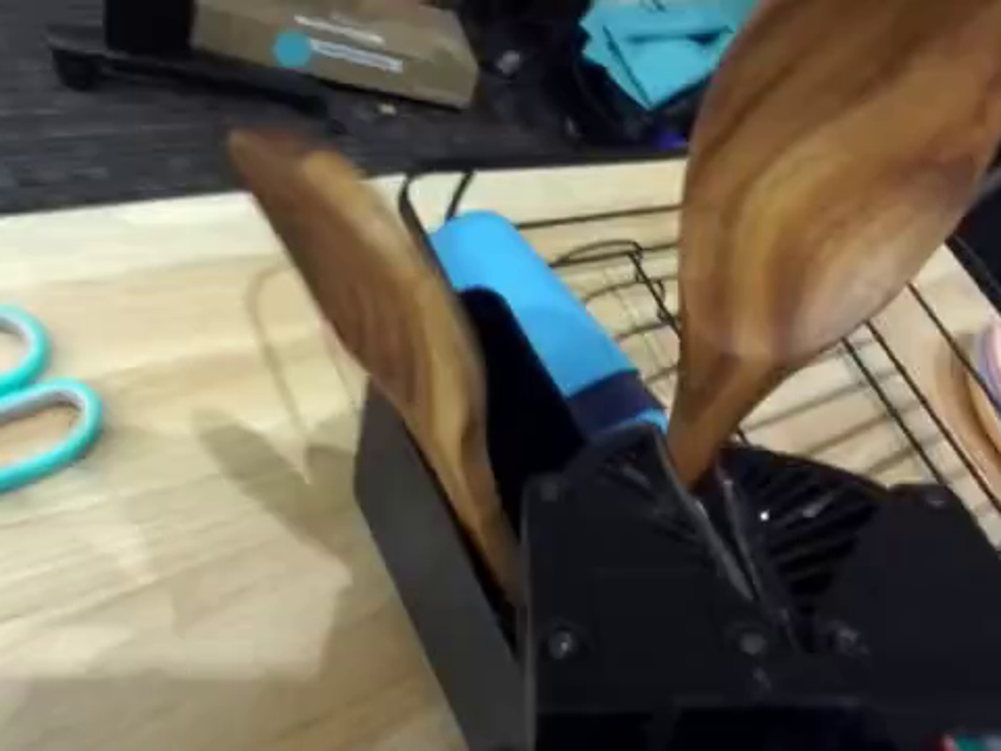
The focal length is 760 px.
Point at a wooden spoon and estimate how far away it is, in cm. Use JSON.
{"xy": [849, 124], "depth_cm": 15.2}
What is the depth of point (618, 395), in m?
0.309
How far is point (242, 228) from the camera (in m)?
0.388
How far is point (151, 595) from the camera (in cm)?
28.6
